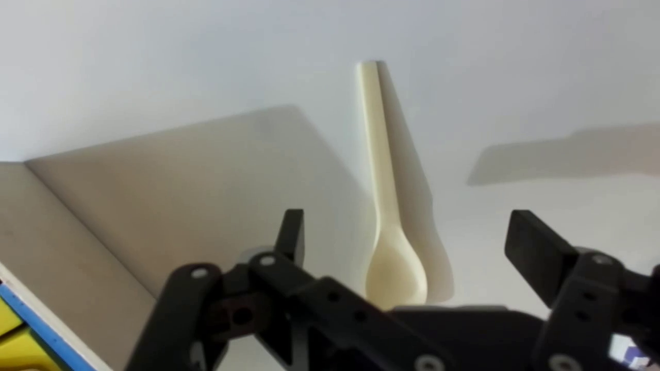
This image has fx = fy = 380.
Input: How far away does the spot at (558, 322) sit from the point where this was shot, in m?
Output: 0.081 m.
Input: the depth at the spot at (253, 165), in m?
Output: 0.205 m.
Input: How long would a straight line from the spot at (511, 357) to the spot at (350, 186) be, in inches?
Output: 5.5 in.
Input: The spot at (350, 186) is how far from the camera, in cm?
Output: 21.3 cm.
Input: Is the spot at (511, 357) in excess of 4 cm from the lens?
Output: Yes.
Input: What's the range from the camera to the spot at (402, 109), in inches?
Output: 8.4 in.
